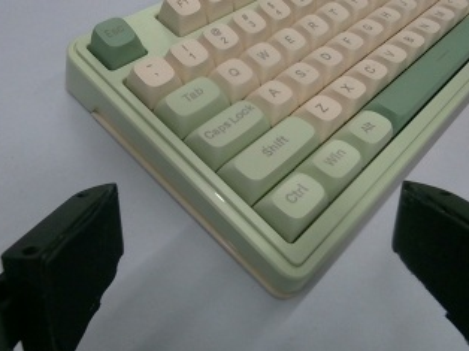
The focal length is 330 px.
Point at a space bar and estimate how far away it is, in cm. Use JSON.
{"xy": [405, 96], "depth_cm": 14.4}
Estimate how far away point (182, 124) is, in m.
0.125
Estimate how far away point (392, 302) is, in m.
0.123
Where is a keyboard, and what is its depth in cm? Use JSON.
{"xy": [275, 100], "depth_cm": 13.4}
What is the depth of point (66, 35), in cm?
19.5
